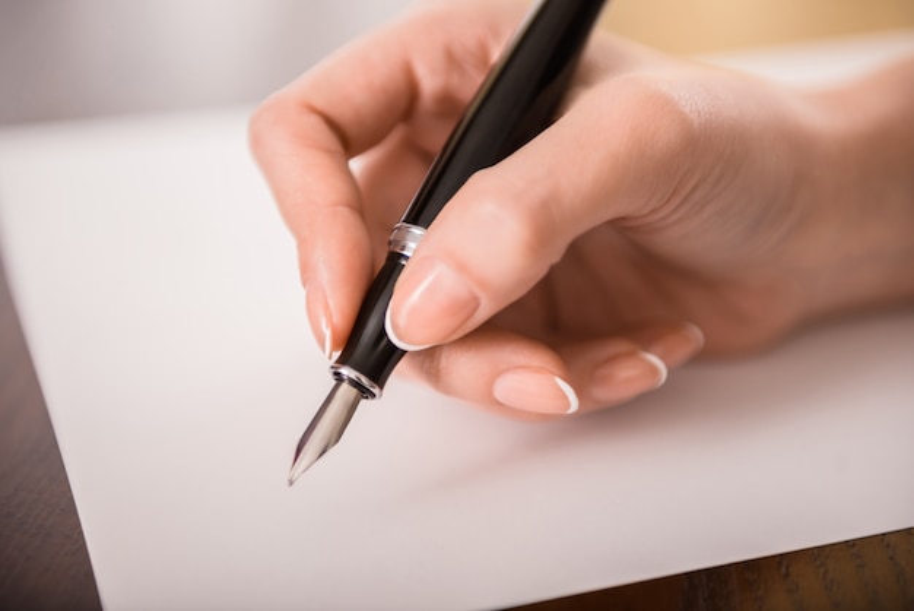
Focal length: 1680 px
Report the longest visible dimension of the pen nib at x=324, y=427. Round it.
2 centimetres
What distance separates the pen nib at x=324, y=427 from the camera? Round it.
29 centimetres
